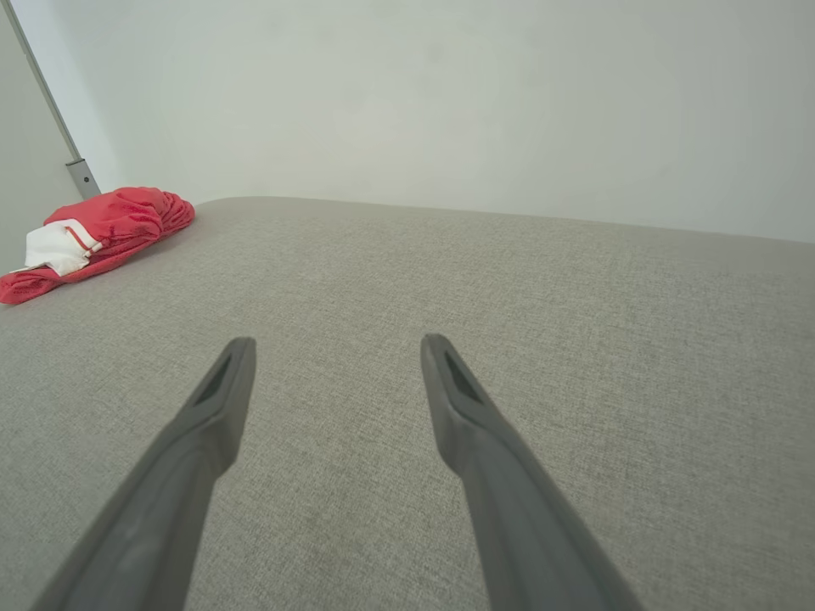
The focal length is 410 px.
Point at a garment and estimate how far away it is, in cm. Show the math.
Position in the image: (94, 237)
Endpoints: (24, 261), (189, 202)
Size in the image = sqrt((189 - 24)^2 + (261 - 202)^2) = 175 px
Actual size: about 18.5 cm
Distance = focal length * actual size / size in the image = 410 * 18.5 / 175 = 43.3 cm
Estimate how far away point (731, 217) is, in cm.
43.1
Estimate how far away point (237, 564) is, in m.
0.167
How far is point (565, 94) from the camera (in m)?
0.459
